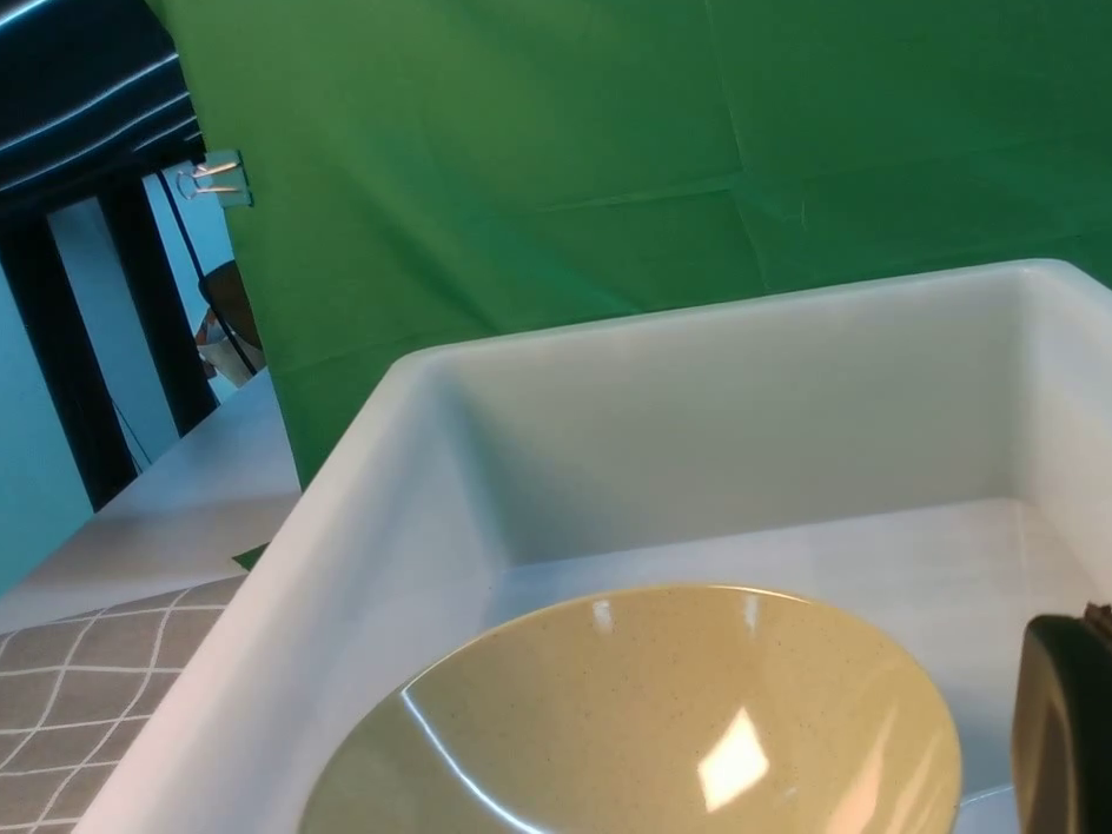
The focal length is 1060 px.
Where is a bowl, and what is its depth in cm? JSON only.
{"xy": [661, 708], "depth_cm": 45.1}
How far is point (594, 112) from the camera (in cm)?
65.0
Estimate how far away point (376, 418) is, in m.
0.566
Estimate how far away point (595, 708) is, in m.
0.450
